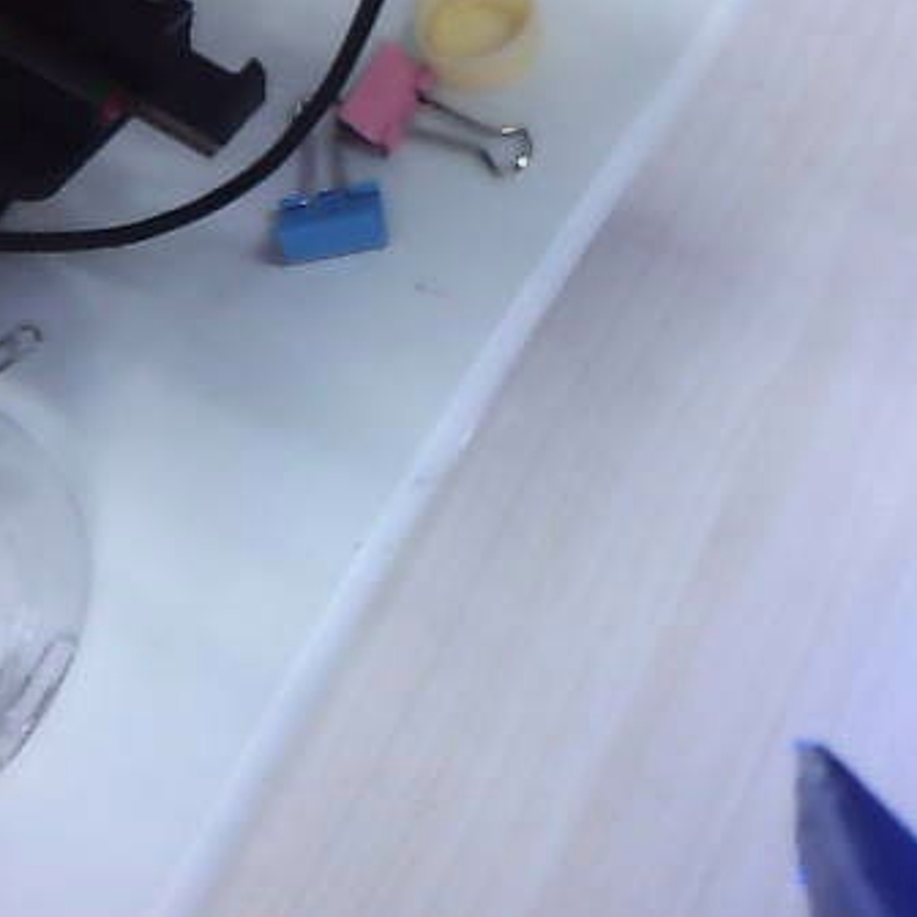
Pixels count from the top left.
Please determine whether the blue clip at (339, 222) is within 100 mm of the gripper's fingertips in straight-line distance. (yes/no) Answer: No
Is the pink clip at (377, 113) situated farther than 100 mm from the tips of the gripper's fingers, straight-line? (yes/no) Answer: Yes
